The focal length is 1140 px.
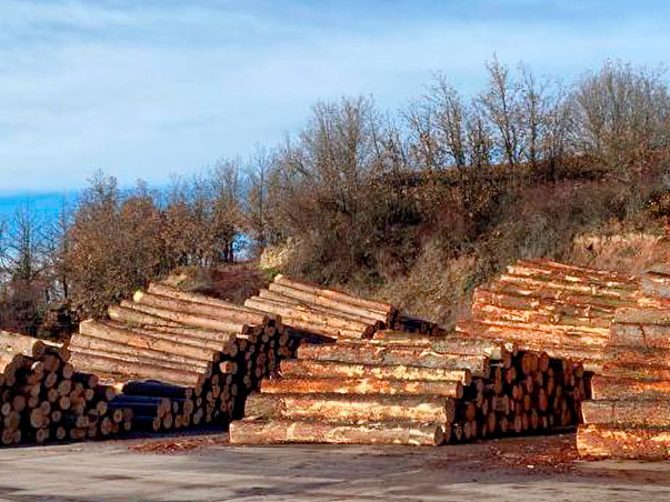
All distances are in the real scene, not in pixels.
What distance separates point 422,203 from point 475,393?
86.7 ft

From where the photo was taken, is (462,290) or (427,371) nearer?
(427,371)

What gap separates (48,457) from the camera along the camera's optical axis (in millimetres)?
15022

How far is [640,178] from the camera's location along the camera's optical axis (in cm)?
3759

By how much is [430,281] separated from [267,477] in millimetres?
26678

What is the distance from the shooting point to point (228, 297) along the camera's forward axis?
3839 centimetres

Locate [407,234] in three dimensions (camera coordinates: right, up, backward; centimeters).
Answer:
(257, 57, -4056)

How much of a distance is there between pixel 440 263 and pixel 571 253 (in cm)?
456

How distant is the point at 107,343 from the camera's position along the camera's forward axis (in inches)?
841

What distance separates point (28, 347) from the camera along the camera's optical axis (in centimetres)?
1677

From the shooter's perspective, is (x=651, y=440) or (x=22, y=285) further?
(x=22, y=285)

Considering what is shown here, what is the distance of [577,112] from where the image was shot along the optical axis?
1685 inches

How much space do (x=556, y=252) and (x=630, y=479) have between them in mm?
26785

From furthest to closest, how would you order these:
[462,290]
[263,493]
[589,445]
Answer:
[462,290] → [589,445] → [263,493]

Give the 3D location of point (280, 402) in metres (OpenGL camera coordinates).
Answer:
(-0.74, -2.08, -15.69)

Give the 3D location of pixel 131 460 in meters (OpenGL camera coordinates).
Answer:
(-2.51, -2.59, -14.24)

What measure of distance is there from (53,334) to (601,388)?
26127mm

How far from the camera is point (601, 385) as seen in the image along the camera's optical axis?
12.8 metres

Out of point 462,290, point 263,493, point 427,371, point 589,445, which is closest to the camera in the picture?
point 263,493

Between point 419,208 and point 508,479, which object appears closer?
point 508,479

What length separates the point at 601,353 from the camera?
56.7ft

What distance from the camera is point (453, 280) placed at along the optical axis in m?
37.8

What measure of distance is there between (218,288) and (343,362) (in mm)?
23711
